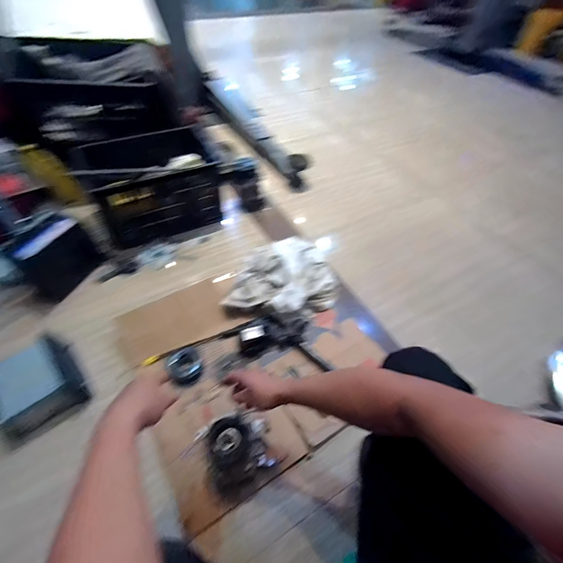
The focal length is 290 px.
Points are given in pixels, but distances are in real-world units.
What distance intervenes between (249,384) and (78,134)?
59.16 inches

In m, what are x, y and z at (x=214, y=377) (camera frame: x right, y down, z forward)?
(-0.196, 0.283, 0.864)

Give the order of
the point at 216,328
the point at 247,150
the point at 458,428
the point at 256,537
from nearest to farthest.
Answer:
the point at 458,428, the point at 256,537, the point at 216,328, the point at 247,150

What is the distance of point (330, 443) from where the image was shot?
0.769m

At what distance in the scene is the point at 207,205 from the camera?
132.7 cm

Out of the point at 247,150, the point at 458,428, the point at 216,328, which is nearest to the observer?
the point at 458,428

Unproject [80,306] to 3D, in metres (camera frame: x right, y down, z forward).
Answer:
(-0.758, 0.095, 1.109)

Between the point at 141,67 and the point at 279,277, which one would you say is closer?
the point at 279,277

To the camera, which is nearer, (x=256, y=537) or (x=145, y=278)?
(x=256, y=537)

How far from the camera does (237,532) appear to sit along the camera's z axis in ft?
2.145

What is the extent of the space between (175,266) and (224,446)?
829 mm

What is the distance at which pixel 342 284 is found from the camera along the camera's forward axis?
1146 mm

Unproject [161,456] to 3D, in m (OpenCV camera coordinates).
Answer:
(-0.304, 0.445, 0.749)

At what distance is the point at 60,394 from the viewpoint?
0.811 meters

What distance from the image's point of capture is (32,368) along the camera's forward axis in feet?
2.611

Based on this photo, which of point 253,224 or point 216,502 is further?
point 253,224

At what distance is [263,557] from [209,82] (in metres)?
2.326

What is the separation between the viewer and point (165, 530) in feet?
2.183

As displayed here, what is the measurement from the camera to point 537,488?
249 mm

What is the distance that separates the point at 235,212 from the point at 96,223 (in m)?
0.574

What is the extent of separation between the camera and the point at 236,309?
99.2cm

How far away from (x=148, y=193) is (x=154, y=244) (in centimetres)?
20.8

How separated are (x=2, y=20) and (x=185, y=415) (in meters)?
1.667
